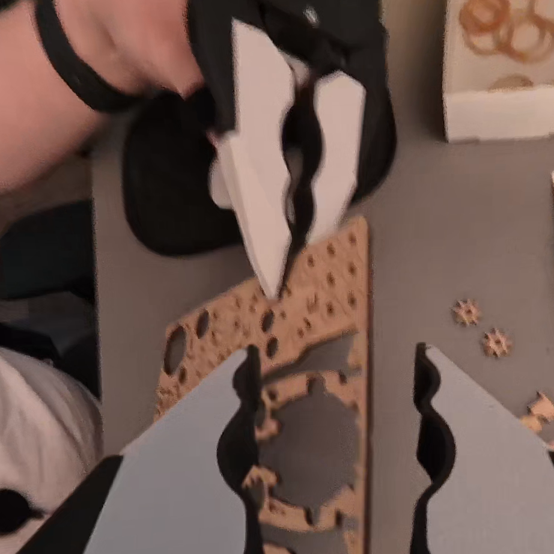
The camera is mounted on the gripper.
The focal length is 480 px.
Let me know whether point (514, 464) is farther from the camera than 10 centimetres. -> no
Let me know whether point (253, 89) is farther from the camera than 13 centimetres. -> yes
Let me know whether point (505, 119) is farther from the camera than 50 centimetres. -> no
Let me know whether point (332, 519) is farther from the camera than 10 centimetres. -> yes
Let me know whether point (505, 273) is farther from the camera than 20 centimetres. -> yes
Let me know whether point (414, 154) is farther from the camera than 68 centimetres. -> no
